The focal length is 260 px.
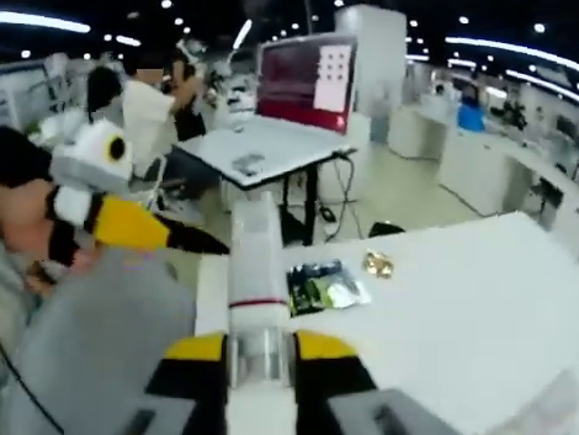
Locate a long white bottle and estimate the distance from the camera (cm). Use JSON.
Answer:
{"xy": [250, 258], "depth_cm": 12.1}

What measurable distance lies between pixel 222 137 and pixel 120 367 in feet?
1.73

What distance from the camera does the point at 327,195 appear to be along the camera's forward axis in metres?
2.15

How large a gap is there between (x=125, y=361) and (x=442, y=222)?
7.813 feet

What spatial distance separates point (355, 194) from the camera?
2218mm

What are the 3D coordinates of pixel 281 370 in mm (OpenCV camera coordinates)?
(-2, 61, 90)

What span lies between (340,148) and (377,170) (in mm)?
2672

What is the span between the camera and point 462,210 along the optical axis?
2209 millimetres

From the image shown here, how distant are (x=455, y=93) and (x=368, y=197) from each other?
3.61 meters

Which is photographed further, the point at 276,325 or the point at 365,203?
the point at 365,203

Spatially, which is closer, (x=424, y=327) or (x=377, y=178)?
(x=424, y=327)

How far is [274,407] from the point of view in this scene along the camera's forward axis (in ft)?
0.82

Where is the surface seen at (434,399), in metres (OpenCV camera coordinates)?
(0.206, 0.244, 0.243)

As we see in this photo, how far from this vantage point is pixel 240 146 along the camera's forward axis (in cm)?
51.6

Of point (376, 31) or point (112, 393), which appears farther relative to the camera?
point (376, 31)

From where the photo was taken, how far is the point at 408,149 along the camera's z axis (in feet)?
10.67

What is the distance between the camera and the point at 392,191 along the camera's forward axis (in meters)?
2.46

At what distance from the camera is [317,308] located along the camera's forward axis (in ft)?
1.26
